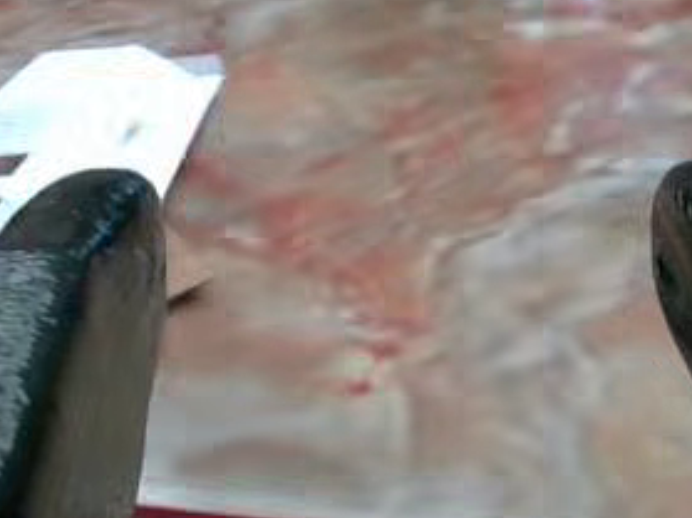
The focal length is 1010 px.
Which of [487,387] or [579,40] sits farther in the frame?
[579,40]

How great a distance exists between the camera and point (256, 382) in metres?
0.339

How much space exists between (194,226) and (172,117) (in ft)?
0.363

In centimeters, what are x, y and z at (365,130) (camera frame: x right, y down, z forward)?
(1.0, -6.9, 54.4)

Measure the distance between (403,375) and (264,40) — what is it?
0.455 metres

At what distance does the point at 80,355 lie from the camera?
66mm

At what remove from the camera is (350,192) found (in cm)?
47.4

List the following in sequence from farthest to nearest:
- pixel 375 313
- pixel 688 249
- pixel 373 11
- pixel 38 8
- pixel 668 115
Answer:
pixel 38 8
pixel 373 11
pixel 668 115
pixel 375 313
pixel 688 249

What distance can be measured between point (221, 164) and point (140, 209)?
17.41 inches

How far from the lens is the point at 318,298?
0.387m

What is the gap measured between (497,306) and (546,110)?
0.662ft

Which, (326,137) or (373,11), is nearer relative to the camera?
(326,137)

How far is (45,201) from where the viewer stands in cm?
8.2

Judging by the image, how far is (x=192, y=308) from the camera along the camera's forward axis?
1.284ft

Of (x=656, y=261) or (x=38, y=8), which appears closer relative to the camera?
(x=656, y=261)

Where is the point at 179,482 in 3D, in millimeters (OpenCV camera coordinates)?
(-49, 66, 298)

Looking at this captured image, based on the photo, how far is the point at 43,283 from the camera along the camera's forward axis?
0.068 meters

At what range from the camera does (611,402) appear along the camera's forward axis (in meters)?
0.308

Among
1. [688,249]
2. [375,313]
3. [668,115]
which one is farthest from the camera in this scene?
[668,115]

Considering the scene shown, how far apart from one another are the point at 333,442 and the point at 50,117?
0.255 m

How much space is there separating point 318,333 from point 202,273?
0.070 meters

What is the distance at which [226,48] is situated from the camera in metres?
0.735

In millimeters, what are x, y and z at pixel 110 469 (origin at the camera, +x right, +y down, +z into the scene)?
(-17, 15, 73)
